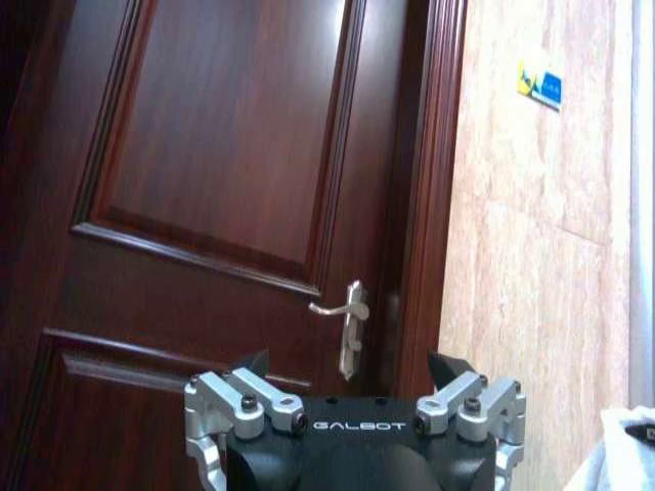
Question: Is the spot at pixel 580,61 out past 1600 mm from the camera?
Options: Yes | No
Answer: No

Question: Is the spot at pixel 24,221 out past 800 mm from the camera?
Options: Yes | No
Answer: No

Question: Is the spot at pixel 252,257 out past 1000 mm from the camera?
Options: No | Yes
Answer: No

